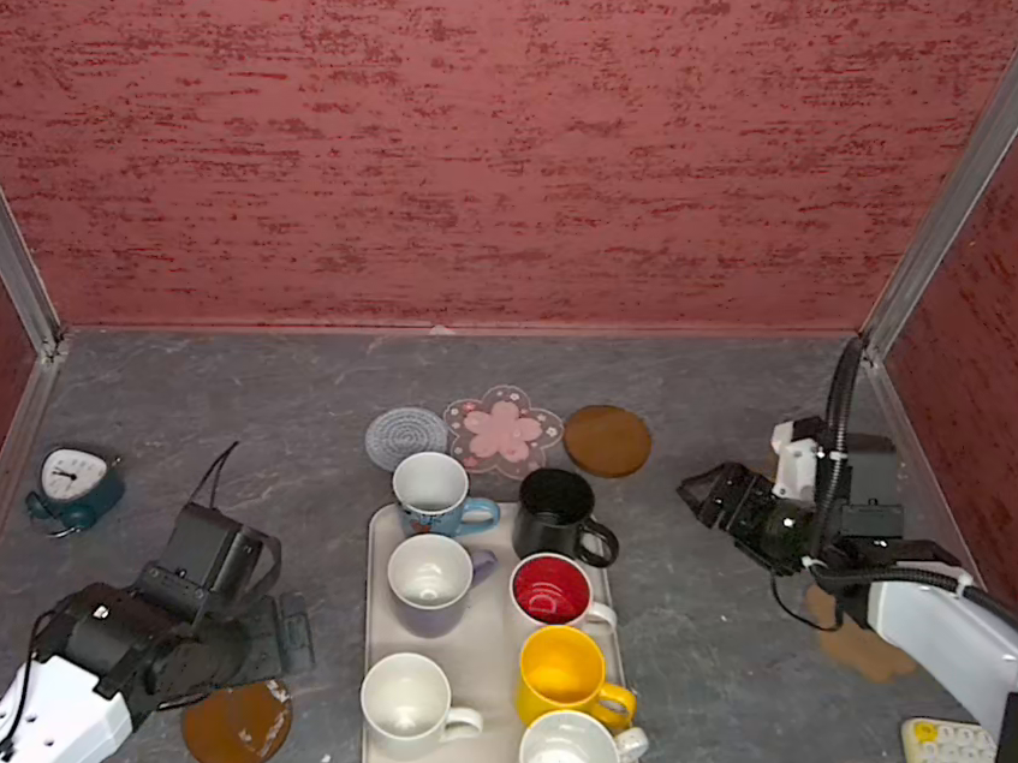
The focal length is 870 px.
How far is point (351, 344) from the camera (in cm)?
123.5
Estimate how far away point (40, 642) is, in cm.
52.4
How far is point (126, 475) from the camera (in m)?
1.093
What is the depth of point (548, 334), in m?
1.254
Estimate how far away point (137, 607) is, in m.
0.552
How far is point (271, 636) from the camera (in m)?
0.703
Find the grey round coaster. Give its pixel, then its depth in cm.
(393, 435), 111.9 cm
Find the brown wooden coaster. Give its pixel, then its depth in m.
(608, 441), 1.117 m
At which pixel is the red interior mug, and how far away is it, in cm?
(548, 588), 95.6 cm
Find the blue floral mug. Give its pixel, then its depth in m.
(429, 486), 1.002 m
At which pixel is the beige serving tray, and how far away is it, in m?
(507, 717), 0.877 m
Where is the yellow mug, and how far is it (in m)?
(560, 669), 0.895 m
